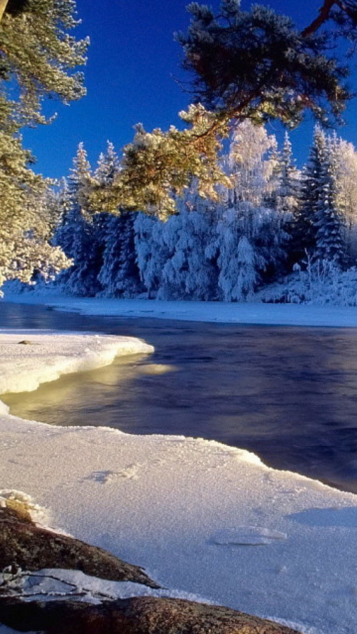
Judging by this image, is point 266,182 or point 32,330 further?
point 266,182

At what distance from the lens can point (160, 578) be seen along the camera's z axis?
315 cm

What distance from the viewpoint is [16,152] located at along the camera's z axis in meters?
7.62

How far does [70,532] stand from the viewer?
12.4ft

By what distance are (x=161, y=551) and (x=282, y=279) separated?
39.2 meters

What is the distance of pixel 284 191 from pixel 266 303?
30.2 feet

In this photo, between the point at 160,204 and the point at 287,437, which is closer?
the point at 160,204

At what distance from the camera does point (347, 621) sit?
108 inches

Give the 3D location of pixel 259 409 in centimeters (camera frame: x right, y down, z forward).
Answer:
(156, 179, 1099)

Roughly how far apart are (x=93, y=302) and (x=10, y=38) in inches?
1649

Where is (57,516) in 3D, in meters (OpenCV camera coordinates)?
(-0.87, 1.43, 4.05)

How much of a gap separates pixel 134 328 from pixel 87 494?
2454cm

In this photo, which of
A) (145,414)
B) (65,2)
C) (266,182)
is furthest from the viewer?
(266,182)

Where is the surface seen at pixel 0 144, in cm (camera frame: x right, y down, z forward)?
(-234, -227, 746)

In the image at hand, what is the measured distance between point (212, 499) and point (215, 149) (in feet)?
11.7

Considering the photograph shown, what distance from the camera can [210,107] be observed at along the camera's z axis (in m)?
5.34

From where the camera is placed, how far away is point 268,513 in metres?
4.27

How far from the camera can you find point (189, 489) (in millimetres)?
4777

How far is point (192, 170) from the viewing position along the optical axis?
579 cm

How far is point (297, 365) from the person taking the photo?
16812mm

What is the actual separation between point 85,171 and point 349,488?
497 centimetres

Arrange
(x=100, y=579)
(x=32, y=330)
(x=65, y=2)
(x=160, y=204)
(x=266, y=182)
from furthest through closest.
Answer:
(x=266, y=182) > (x=32, y=330) > (x=65, y=2) > (x=160, y=204) > (x=100, y=579)
